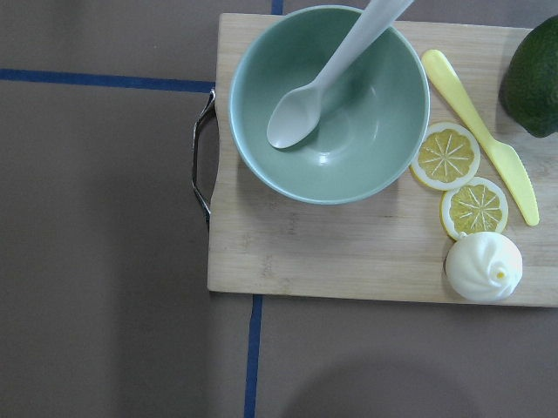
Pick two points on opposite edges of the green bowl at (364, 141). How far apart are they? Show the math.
Real span ~ 13.5 cm
Edge pixels: (242, 58), (415, 153)
Span in pixels = sqrt((415 - 242)**2 + (153 - 58)**2) = 197 px
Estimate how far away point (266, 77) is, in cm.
30.3
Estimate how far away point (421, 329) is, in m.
0.359
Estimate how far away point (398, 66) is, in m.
0.290
